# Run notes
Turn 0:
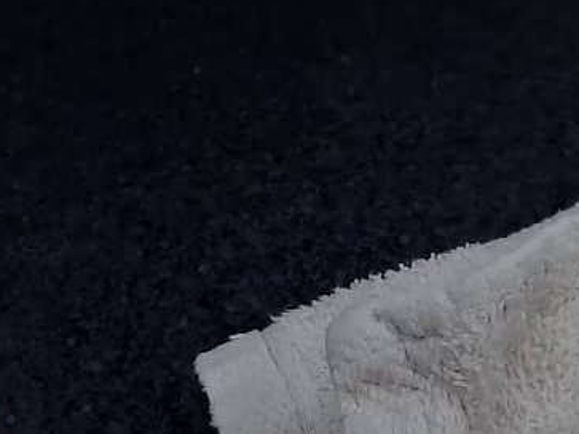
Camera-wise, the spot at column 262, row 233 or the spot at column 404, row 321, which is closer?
The spot at column 404, row 321

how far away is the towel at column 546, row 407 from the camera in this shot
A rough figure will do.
5 in

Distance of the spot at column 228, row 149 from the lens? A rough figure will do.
8 in

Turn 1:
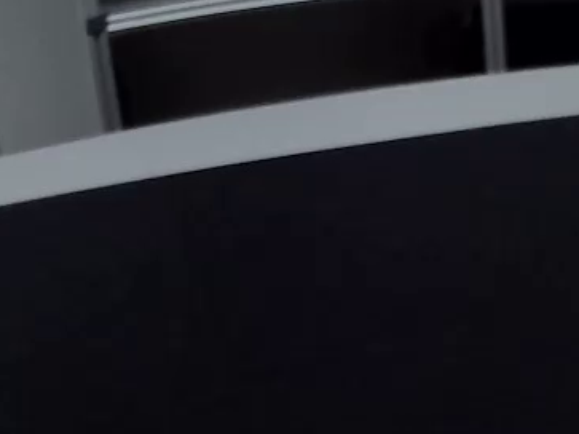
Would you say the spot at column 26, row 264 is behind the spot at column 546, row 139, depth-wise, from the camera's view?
No

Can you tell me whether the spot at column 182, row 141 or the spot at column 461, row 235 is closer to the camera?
The spot at column 461, row 235

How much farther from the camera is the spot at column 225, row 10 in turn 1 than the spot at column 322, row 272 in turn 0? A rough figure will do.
55 in

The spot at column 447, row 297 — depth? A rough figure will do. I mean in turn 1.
23 in

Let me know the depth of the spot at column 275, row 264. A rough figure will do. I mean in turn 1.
26 in

